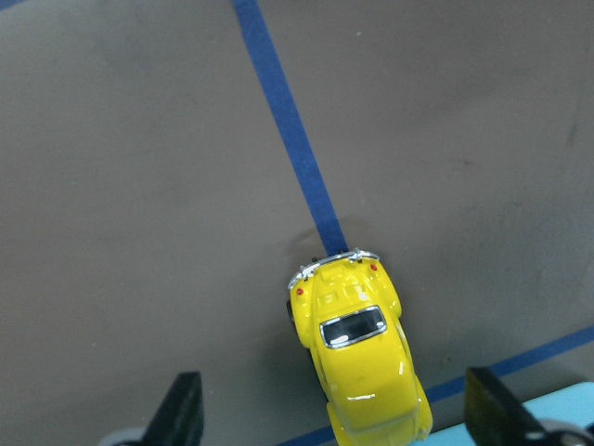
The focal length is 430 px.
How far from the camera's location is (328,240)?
19.5 cm

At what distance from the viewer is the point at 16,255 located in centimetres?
18.5

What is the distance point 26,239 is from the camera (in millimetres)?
184

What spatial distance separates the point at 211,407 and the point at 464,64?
0.199 metres

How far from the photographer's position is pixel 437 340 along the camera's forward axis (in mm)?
217

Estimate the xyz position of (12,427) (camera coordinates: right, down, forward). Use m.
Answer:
(-0.143, 0.102, 0.213)

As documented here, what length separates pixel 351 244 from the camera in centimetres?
19.7

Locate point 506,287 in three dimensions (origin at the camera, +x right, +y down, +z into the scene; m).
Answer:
(0.101, 0.032, 0.211)

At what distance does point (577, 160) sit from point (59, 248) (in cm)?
23.2

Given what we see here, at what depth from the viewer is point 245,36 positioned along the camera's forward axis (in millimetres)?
166

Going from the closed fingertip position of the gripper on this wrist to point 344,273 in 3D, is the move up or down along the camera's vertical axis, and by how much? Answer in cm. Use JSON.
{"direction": "up", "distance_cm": 3.7}

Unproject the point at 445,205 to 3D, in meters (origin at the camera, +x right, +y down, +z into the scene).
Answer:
(0.066, -0.008, 0.195)

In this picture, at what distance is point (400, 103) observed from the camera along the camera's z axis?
0.179m

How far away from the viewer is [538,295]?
0.214 meters

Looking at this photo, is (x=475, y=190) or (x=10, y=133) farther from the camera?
(x=475, y=190)

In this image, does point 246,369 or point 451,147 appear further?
point 246,369

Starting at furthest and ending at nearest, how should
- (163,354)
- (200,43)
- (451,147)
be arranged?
(163,354)
(451,147)
(200,43)

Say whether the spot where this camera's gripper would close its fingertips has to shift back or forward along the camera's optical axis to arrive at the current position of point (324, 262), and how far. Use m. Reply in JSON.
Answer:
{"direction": "forward", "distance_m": 0.024}

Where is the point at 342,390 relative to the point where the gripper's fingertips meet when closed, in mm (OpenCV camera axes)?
(5, 9, 11)

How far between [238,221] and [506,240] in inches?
4.92

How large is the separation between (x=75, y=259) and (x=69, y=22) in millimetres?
96

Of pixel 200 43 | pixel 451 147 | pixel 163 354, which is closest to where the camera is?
pixel 200 43

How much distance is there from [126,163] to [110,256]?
0.043 metres

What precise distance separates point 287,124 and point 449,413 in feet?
0.580

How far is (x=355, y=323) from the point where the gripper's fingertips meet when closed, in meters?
0.023

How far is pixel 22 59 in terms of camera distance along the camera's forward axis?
16.2cm

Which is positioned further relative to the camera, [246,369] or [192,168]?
[246,369]
